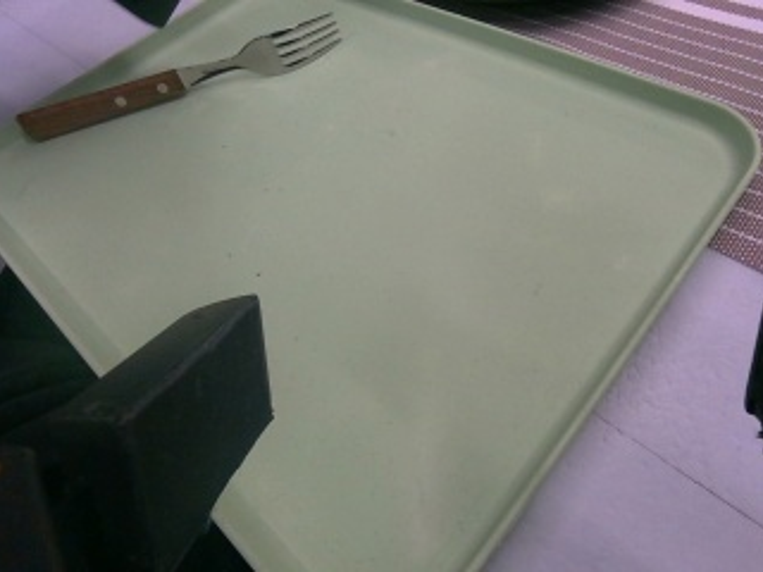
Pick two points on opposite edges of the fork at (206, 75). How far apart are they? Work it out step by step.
Real span ~ 19.7 cm
Endpoints: (29, 133), (338, 33)
Apparent span = sqrt((338 - 29)**2 + (133 - 33)**2) = 325 px
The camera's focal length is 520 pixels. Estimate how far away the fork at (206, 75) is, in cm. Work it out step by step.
Distance from the camera = focal length * real span / apparent span = 520 * 19.7 / 325 = 31.5 cm
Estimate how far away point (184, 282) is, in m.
0.241
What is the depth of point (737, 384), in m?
0.184
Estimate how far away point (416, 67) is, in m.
0.307
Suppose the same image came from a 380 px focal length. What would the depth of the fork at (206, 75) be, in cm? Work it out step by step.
Distance from the camera = focal length * real span / apparent span = 380 * 19.7 / 325 = 23.0 cm
